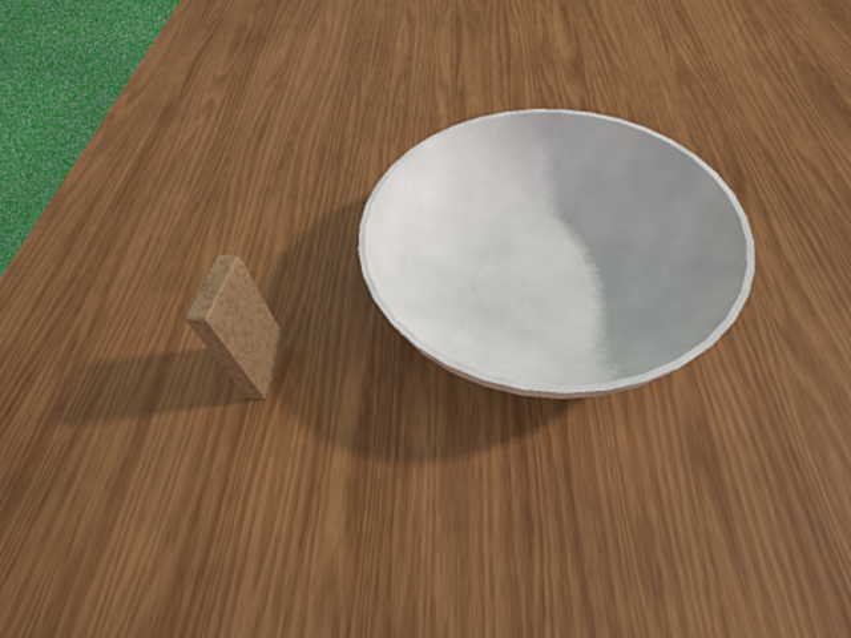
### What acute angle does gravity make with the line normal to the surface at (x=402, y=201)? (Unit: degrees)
61 degrees

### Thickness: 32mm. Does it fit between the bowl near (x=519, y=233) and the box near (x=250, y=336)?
yes

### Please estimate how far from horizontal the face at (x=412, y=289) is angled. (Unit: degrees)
39 degrees

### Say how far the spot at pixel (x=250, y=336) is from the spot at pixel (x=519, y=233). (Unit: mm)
159mm

